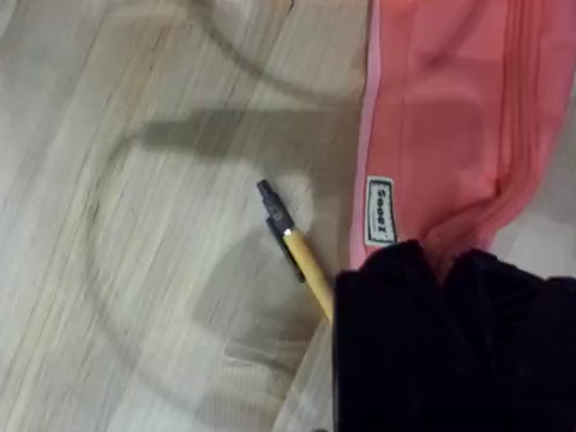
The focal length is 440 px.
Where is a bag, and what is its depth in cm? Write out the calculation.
Pixel: (461, 109)
Edges: (362, 123), (553, 142)
Size in the image = √((553 - 362)² + (142 - 123)²) = 192 px
Real size ≈ 8.9 cm
Depth = focal length × real size / size in the image = 440 × 8.9 / 192 = 20.4 cm
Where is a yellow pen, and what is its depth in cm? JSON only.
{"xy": [299, 253], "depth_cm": 25.4}
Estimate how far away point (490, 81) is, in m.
0.200
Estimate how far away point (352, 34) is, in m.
0.255
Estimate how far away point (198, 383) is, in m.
0.265
